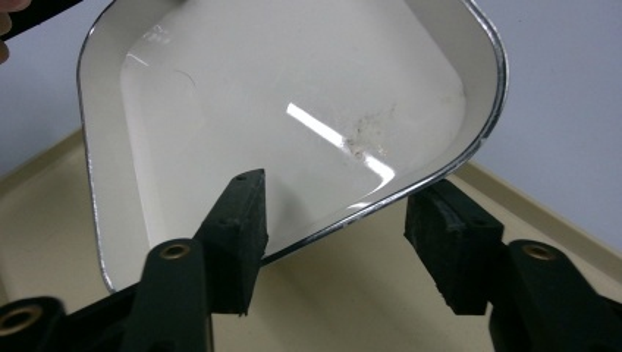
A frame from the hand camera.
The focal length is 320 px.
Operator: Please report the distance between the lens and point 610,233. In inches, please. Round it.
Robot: 7 in
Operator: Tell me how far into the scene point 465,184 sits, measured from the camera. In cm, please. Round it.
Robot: 20 cm
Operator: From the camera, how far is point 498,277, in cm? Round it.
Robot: 7 cm
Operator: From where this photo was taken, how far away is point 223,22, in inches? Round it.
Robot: 7 in
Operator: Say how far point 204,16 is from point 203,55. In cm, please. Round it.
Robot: 3 cm
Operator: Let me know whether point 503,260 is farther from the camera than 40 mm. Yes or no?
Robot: yes
